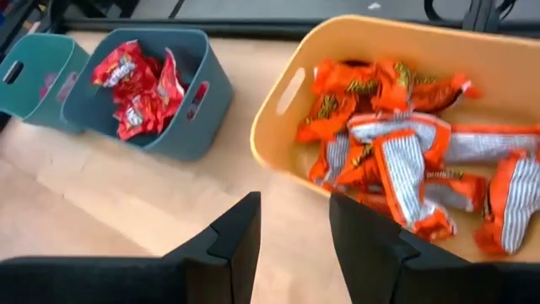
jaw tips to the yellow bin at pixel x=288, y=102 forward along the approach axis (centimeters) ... 15.4
